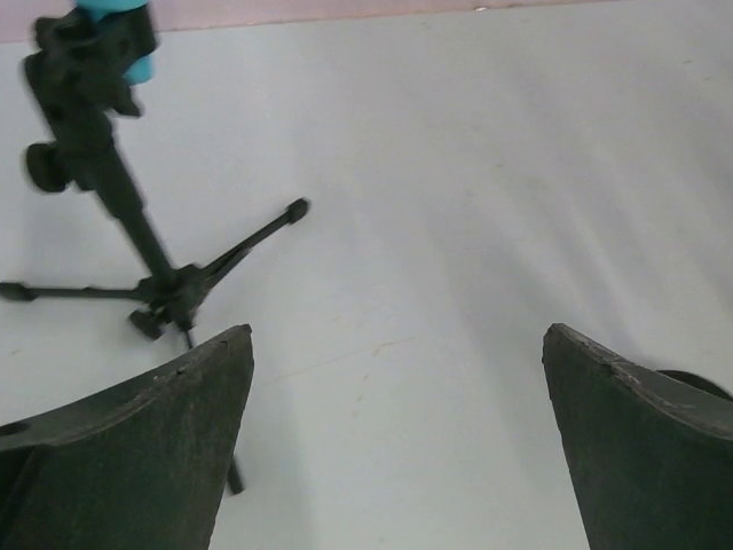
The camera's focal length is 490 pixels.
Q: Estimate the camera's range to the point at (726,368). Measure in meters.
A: It's roughly 0.340 meters from the lens.
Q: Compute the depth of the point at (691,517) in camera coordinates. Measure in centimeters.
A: Looks like 7.0 centimeters.
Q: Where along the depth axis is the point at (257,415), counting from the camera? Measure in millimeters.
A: Roughly 311 millimeters from the viewpoint.
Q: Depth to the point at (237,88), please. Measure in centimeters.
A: It's 47.9 centimeters away.
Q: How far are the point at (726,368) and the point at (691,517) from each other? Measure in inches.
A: About 13.7 inches.
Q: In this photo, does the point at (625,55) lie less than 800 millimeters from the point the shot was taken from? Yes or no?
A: yes
